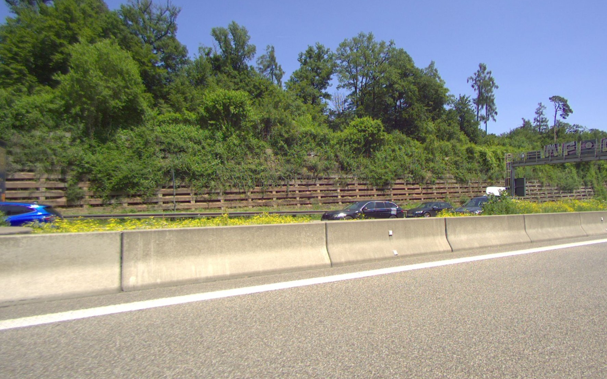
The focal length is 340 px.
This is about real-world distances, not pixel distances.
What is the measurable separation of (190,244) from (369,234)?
144 inches

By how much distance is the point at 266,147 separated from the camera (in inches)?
1255

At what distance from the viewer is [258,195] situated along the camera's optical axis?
100 feet

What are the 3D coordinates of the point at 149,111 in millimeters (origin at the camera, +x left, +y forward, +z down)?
(12390, 27626, -6082)

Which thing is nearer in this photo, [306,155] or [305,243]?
[305,243]

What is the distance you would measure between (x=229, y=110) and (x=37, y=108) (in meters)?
13.5

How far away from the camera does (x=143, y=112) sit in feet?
89.2

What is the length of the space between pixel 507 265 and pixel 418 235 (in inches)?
74.9

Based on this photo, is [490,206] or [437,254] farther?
[490,206]

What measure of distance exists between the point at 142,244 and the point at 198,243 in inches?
31.0

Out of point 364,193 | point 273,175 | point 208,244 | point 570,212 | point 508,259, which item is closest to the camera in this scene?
point 208,244

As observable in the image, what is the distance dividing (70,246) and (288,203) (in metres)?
27.2

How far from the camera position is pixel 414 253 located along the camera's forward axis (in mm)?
7590

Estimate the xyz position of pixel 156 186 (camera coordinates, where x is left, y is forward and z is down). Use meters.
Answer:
(11.34, 26.55, -0.20)

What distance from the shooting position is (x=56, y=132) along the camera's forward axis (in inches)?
960

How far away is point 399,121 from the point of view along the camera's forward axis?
70921 millimetres

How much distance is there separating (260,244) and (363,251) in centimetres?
222

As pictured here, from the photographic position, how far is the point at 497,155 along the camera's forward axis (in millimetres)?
49947

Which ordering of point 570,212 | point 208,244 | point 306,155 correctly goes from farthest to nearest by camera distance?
point 306,155 > point 570,212 > point 208,244

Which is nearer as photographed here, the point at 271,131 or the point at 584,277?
the point at 584,277

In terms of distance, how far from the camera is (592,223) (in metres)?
12.1

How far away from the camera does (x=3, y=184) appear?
46.4ft

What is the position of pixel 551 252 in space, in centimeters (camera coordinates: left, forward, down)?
(-599, 796, 145)
